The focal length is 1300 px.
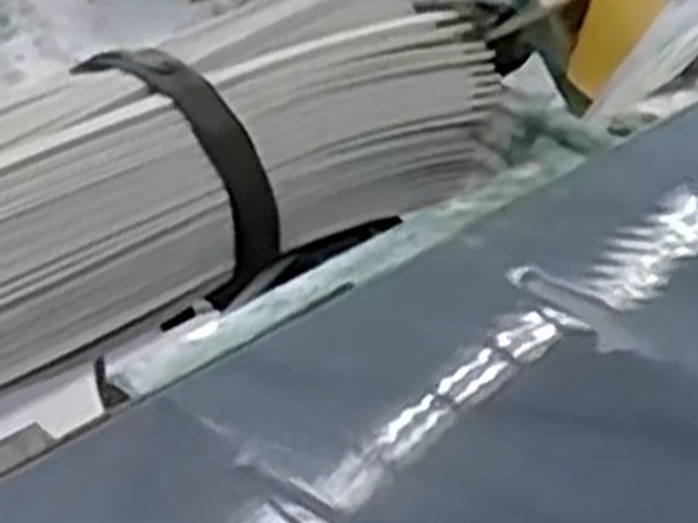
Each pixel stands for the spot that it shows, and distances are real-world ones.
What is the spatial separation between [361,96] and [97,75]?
0.246 meters

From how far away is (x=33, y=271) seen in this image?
1064 mm

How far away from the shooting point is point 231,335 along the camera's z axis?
0.897m

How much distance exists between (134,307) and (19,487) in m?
0.403

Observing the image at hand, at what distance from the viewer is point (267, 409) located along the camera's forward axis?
34.93 inches

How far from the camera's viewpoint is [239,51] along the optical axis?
4.043 feet

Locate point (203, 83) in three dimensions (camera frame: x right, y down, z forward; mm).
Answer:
(-133, -161, 1180)

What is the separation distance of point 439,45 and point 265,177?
9.02 inches

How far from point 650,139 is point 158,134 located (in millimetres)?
441

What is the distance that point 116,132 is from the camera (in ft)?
3.728

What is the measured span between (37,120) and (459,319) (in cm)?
42.1

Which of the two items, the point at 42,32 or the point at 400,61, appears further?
the point at 42,32

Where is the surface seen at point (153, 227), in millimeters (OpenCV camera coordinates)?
(-170, -29, 1112)

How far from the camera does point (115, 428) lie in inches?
31.05

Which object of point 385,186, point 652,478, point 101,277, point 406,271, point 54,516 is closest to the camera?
point 54,516

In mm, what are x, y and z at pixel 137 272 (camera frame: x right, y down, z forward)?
(-183, 10, 1109)

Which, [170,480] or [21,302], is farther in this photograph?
[21,302]

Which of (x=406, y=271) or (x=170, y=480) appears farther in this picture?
(x=406, y=271)

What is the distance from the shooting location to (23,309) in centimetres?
105.3

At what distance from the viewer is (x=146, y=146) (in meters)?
1.131

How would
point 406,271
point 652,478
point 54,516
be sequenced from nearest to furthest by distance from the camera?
point 54,516
point 652,478
point 406,271

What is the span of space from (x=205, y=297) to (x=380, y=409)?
0.283 meters

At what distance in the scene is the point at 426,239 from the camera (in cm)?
100.7
